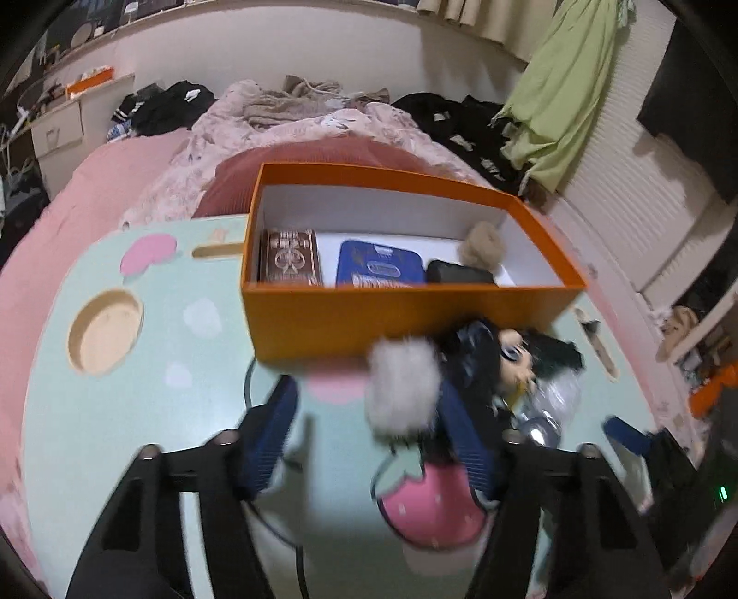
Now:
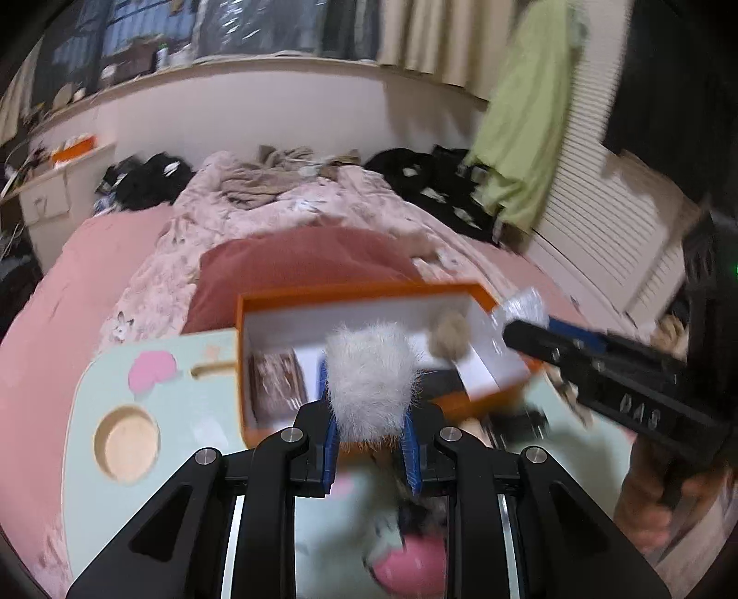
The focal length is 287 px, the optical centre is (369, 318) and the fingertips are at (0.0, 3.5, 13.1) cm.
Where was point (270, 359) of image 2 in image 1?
[285, 235]
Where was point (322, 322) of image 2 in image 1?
[347, 211]
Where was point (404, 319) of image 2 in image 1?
[436, 227]
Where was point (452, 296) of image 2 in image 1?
[489, 208]
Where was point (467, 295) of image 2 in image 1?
[503, 211]
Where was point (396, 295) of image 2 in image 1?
[432, 190]
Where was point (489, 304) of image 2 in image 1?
[526, 221]
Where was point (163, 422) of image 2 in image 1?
[149, 304]
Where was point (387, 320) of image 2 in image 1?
[417, 225]
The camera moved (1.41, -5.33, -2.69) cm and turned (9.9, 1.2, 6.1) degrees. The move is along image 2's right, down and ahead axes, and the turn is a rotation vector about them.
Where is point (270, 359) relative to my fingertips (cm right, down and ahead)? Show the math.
Same point in image 1: (285, 235)
Lens distortion: too large to triangulate
Estimated depth ≈ 23.4 cm
Right of the camera ≈ -8.5 cm
Down from the camera ≈ 3.5 cm
From the fingertips = (right, down, depth) - fingertips = (-8.5, 3.5, 23.4) - (0.0, 3.5, 13.1) = (-8.5, 0.0, 10.3) cm
Is that point where the fingertips would close? no
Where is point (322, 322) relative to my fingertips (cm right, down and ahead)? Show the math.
Same point in image 1: (347, 211)
Lens distortion: too large to triangulate
Estimated depth ≈ 26.4 cm
Right of the camera = (x - centre x) × depth / focal length = (322 - 369) × 26.4 / 287 = -4.3 cm
Down from the camera = (y - centre y) × depth / focal length = (322 - 318) × 26.4 / 287 = 0.4 cm
From the fingertips = (right, down, depth) - fingertips = (-4.3, 0.4, 26.4) - (0.0, 3.5, 13.1) = (-4.3, -3.1, 13.3) cm
Is that point where the fingertips would close? no
